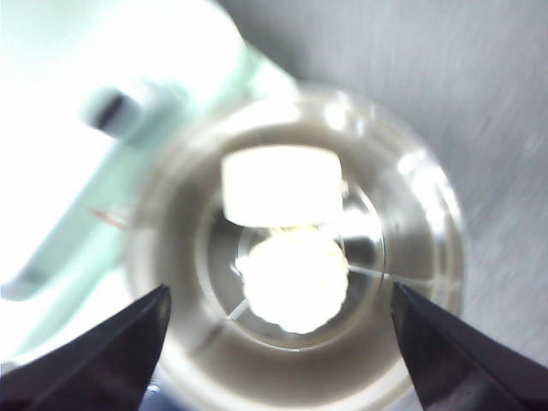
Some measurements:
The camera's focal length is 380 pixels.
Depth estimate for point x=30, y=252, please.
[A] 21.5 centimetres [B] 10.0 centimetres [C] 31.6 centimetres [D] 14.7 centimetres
A
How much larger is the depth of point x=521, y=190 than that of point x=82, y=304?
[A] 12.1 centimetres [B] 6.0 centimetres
B
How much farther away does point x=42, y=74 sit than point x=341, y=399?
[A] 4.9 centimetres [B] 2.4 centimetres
A
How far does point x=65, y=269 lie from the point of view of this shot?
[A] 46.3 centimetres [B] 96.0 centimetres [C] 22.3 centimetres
C
